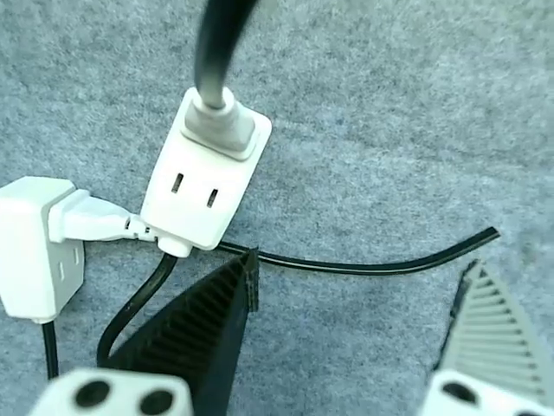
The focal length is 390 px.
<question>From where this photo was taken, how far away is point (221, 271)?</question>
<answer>Looks like 11.5 centimetres.</answer>
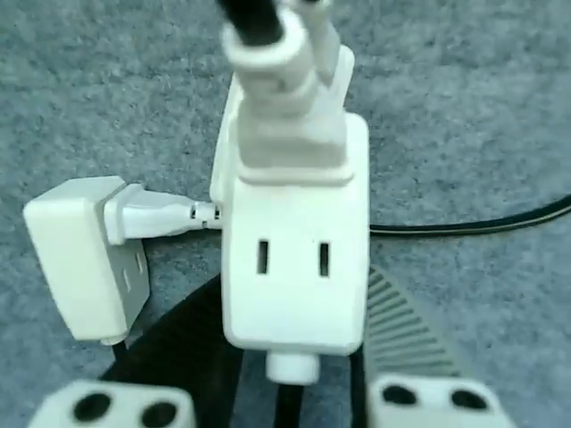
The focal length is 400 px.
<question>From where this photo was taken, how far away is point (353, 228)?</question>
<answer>Looks like 8.9 centimetres.</answer>
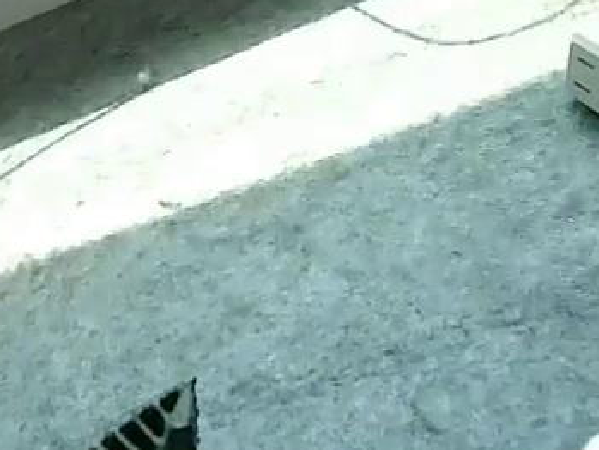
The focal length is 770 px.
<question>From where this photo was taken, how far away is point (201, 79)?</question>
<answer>Looks like 35.6 centimetres.</answer>
